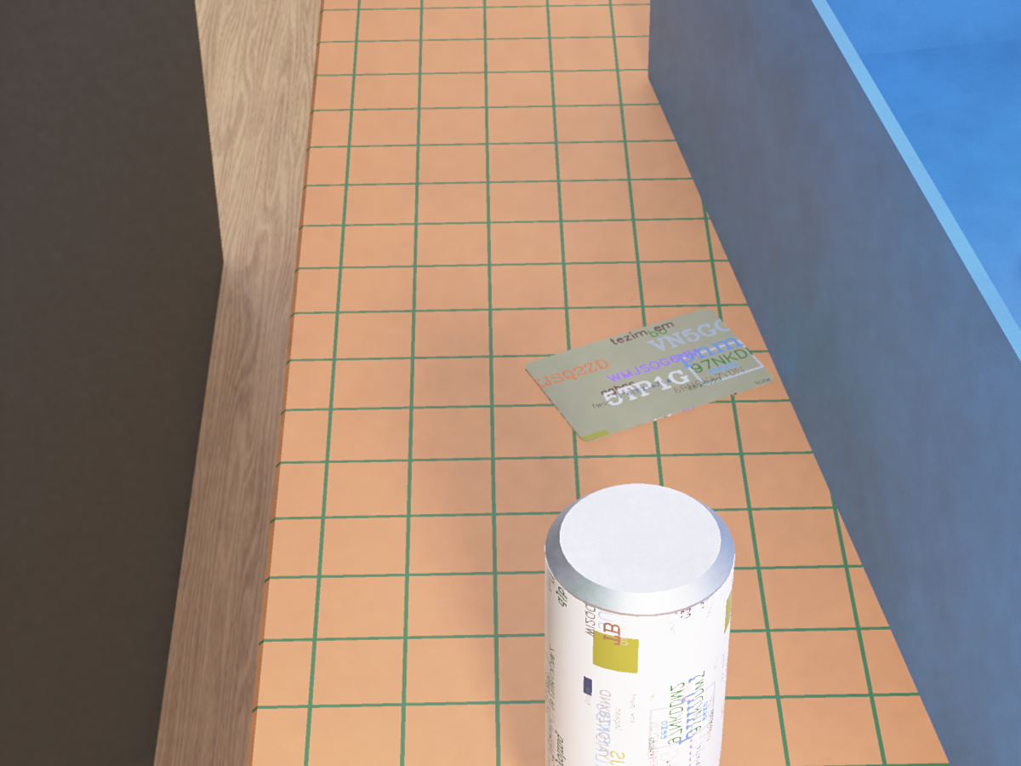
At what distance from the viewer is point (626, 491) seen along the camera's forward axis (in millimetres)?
643

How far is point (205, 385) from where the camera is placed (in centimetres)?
187.3

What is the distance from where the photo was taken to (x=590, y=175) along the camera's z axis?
101.3 centimetres

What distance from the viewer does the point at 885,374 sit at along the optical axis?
0.758 meters

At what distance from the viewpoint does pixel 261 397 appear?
6.127 ft

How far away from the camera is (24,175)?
1.159m

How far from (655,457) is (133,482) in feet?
2.295

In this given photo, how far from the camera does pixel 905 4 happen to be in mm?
1073

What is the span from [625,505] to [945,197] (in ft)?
1.322

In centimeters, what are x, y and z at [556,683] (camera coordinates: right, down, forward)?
(1.3, 8.6, 64.8)

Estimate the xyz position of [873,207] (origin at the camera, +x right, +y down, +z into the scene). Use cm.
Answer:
(12.1, -5.8, 74.9)

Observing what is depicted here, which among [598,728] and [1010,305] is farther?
[1010,305]

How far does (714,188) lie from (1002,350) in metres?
0.339

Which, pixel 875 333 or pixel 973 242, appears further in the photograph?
pixel 973 242

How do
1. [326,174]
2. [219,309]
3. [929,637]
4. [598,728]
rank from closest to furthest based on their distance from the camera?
1. [598,728]
2. [929,637]
3. [326,174]
4. [219,309]

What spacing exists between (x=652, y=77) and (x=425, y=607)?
36.4cm

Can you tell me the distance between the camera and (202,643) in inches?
64.81
